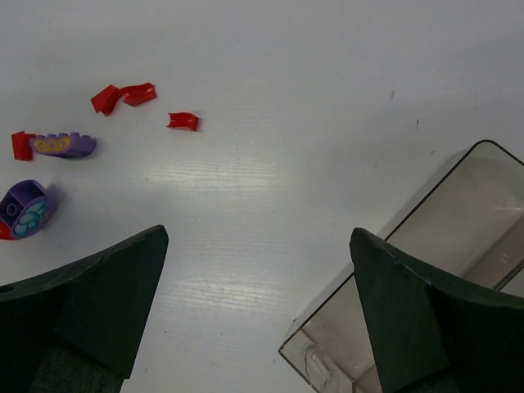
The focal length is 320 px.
What is the distance that the fingertips are from the small red curved lego @ (184, 119) (inches)? Answer in JSON. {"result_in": 9.3}
